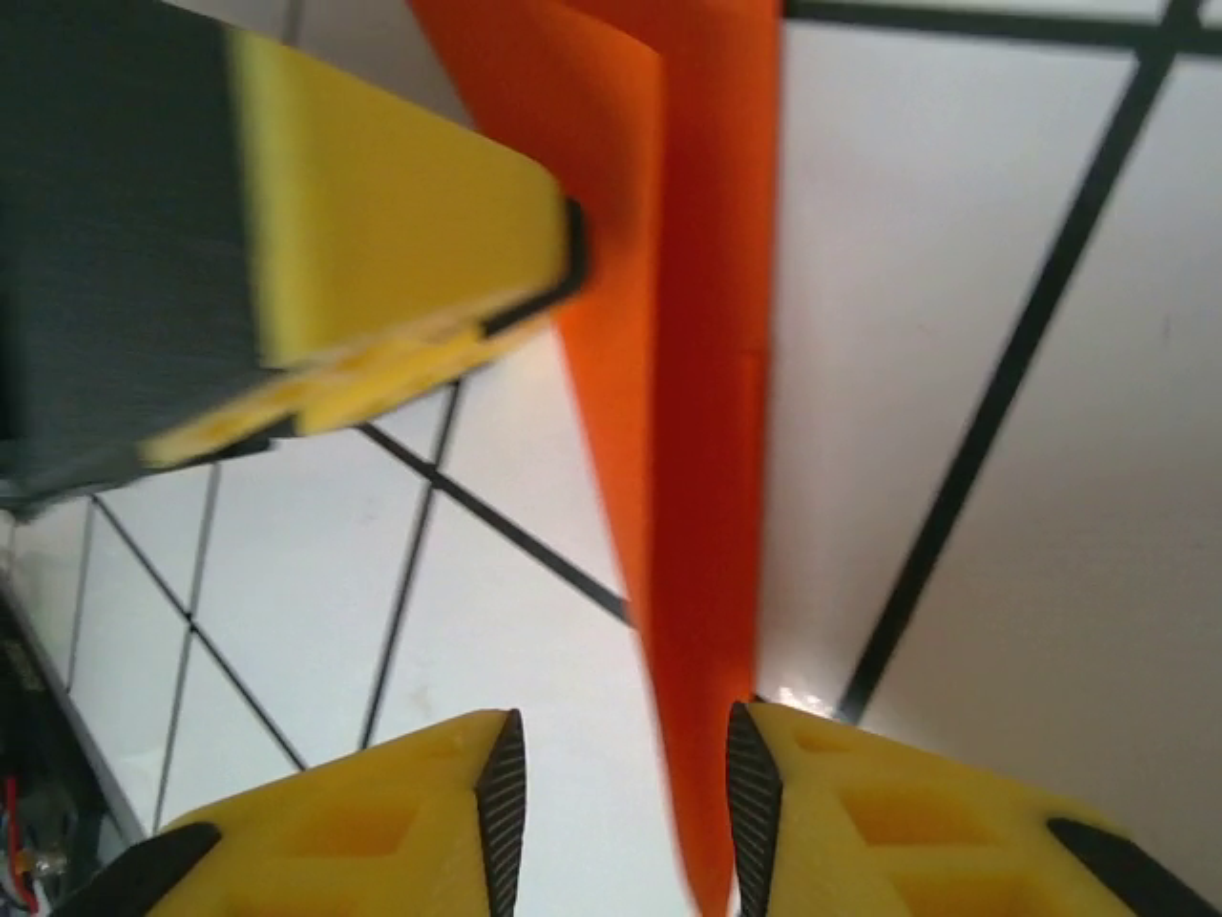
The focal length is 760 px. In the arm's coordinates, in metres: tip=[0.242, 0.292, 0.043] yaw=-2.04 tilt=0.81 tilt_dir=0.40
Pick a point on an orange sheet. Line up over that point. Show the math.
Orange sheet: pixel (642, 100)
Going straight down, the gripper lands at: (751, 689)
Error right in the image ≈ -0.012 m
Error up in the image ≈ 0.095 m
Image right, in the arm's axes = (cos(yaw), sin(yaw)) = (cos(-2.04), sin(-2.04)) = (-0.452, -0.892)
Image up, in the arm's axes = (-sin(yaw), cos(yaw)) = (0.892, -0.452)
Move = error right × image right + error up × image up = -0.012 × (-0.452, -0.892) + 0.095 × (0.892, -0.452) = (0.090, -0.032) m
New position = tip + move = (0.242, 0.292) + (0.090, -0.032) = (0.332, 0.260) m
Length of the move = √(0.090² + (-0.032)²) = 0.096 m
Lined up to begin with (within 0.02 m)? 0.096 ≥ 0.02, so no
